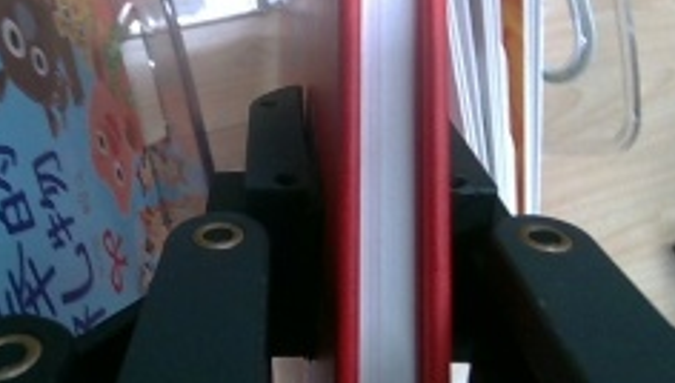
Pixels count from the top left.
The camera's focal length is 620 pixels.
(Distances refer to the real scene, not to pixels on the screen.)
| the spot at pixel (559, 304)–the spot at pixel (238, 307) distance | 3.3 centimetres |
| distance the spot at pixel (430, 35) to the spot at pixel (576, 170) | 37.5 centimetres |
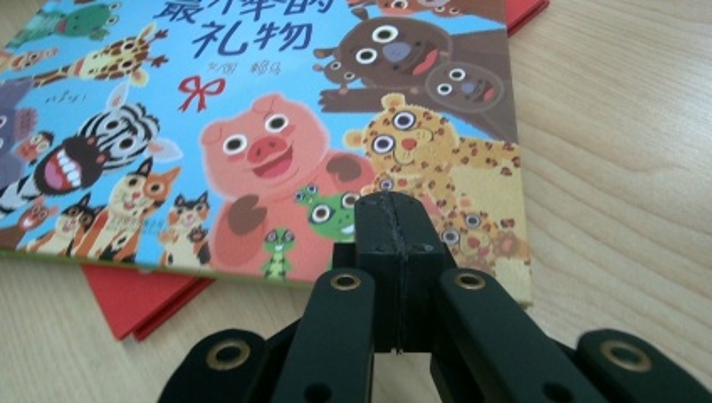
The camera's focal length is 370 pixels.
| the spot at pixel (649, 209)–the spot at pixel (380, 198) distance | 10.3 centimetres |
| distance the spot at pixel (308, 37) to the spot at pixel (366, 272) | 13.7 centimetres |
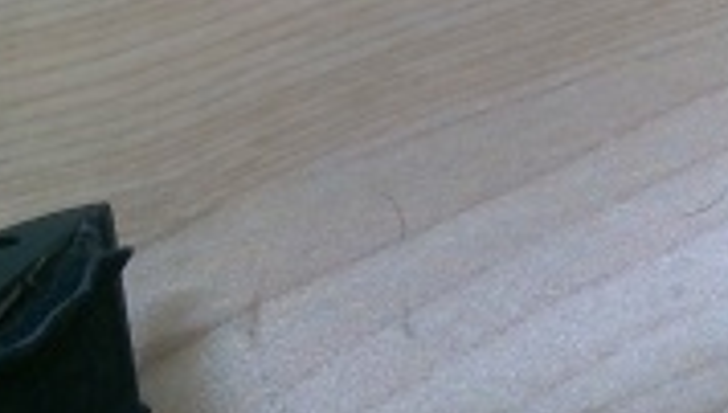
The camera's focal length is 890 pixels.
| the spot at pixel (239, 235)–the spot at pixel (411, 87) distance | 2.8 centimetres |
| distance the spot at pixel (374, 402) to the spot at pixel (112, 349) | 2.8 centimetres |
